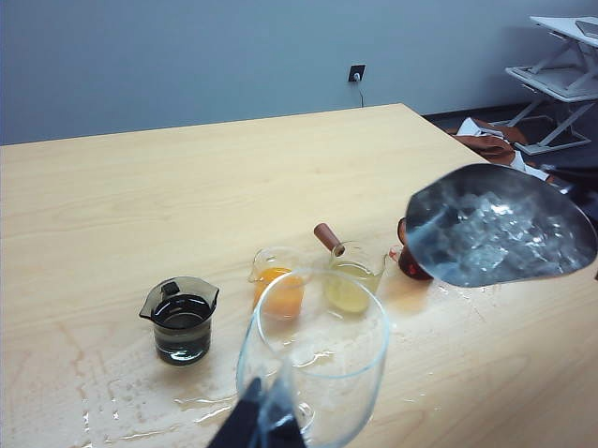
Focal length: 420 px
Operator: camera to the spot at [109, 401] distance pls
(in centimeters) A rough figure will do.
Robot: 36cm.
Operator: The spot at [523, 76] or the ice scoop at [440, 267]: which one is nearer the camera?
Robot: The ice scoop at [440, 267].
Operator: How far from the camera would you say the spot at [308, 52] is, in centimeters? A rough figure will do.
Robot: 207cm.
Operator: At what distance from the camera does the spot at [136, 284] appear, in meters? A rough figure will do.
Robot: 0.46m.
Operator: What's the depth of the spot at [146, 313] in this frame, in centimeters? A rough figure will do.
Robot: 36cm.
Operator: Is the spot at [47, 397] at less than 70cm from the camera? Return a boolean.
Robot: True
